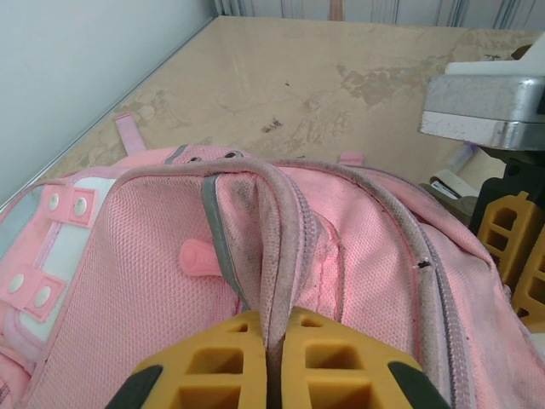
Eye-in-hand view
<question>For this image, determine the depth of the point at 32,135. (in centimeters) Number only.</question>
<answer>49.5</answer>
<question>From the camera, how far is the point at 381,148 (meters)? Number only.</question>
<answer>0.390</answer>
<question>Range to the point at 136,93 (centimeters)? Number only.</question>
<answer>55.4</answer>
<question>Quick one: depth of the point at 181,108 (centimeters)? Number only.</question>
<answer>50.4</answer>
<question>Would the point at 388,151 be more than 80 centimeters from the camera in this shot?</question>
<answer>No.</answer>
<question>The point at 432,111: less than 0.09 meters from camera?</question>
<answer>No.</answer>
